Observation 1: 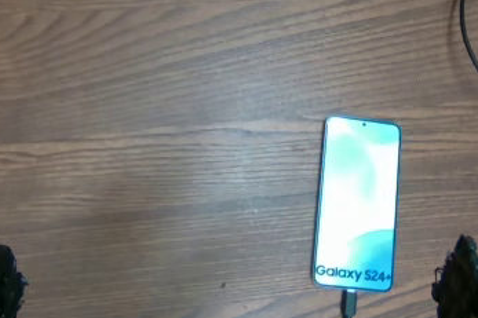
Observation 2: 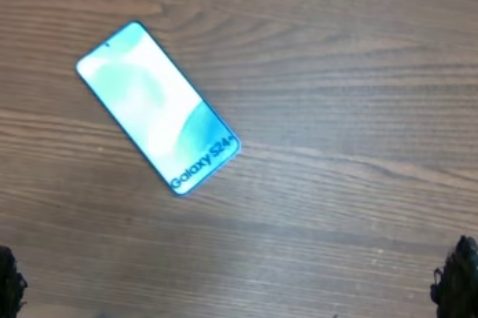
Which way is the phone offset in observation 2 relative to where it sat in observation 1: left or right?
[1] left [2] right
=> 1
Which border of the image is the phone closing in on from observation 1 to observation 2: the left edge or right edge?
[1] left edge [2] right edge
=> 1
